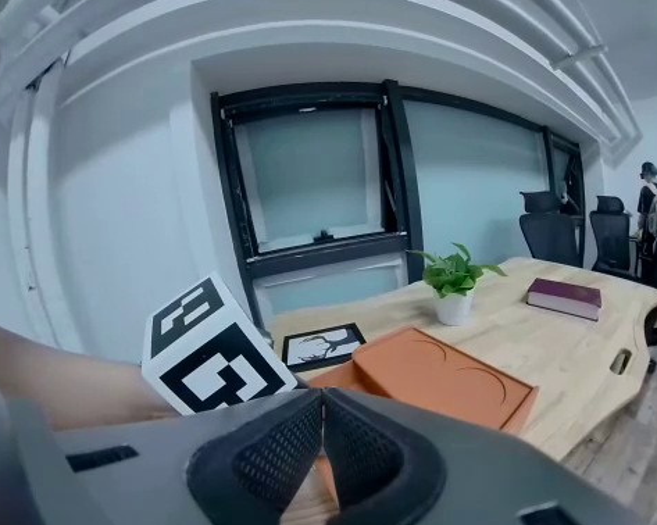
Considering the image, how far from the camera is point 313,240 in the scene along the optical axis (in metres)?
1.241

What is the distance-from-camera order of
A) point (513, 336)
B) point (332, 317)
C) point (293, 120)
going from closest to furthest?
1. point (513, 336)
2. point (332, 317)
3. point (293, 120)

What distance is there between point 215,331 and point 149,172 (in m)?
0.891

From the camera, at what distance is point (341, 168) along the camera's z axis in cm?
118.5

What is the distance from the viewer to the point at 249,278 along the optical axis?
1.001 m

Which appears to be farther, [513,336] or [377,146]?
[377,146]

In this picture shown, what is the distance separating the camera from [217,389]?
3.65 inches

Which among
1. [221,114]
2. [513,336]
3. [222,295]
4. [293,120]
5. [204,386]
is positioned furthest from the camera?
[293,120]

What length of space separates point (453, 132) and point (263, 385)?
170.2 centimetres

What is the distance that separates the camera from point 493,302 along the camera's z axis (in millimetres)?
560

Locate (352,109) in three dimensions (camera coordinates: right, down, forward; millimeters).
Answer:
(130, -836, 1020)

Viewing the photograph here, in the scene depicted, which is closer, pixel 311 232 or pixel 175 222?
pixel 175 222

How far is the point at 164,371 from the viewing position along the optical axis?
0.080 metres

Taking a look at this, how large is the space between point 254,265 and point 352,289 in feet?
1.837

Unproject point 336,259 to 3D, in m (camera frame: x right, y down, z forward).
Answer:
(0.044, -0.019, 1.096)

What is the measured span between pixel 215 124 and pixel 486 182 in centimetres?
174.0

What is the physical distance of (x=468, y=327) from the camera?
18.25 inches

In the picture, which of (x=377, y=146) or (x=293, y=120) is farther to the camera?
(x=377, y=146)

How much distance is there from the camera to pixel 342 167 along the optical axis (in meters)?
1.184

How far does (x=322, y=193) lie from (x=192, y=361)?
120.5 centimetres

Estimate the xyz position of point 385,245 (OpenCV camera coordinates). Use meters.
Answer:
(0.313, -0.098, 1.138)

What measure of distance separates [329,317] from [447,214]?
3.622 feet

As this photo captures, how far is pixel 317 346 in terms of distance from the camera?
488 mm
